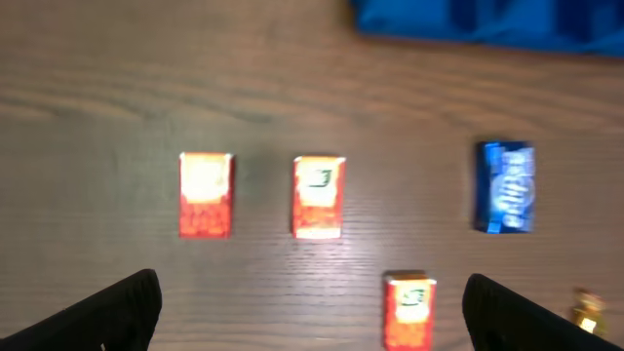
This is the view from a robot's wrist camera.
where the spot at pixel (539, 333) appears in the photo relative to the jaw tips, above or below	below
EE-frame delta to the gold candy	0.255 m to the right / 0.169 m down / 0.155 m forward
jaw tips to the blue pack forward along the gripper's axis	0.165 m
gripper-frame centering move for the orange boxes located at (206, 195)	0.081 m to the left / 0.041 m down
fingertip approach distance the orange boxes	0.124 m
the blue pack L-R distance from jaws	0.152 m to the right
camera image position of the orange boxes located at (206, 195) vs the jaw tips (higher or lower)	higher
